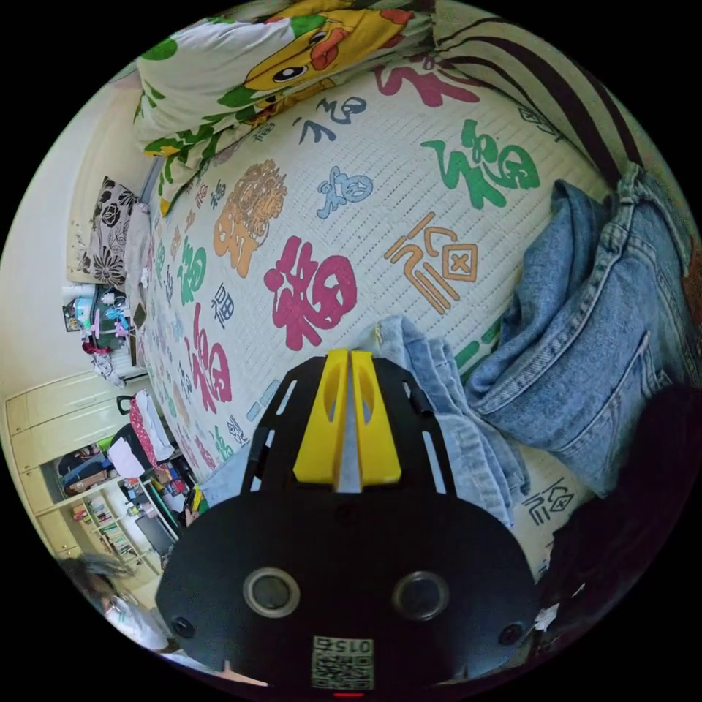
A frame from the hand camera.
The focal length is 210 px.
### How far away does point (408, 200) sit from the point where this was shot?
Options: 257 millimeters | 163 millimeters
163 millimeters

### What depth does the camera see point (286, 175) at?
Options: 210 millimeters | 135 millimeters
210 millimeters

### Quick one: point (520, 248) nearer the lens than point (294, 226)?
Options: Yes | No
Yes

### What depth does the camera see point (302, 311) at?
Options: 369 millimeters | 236 millimeters | 96 millimeters | 151 millimeters
236 millimeters

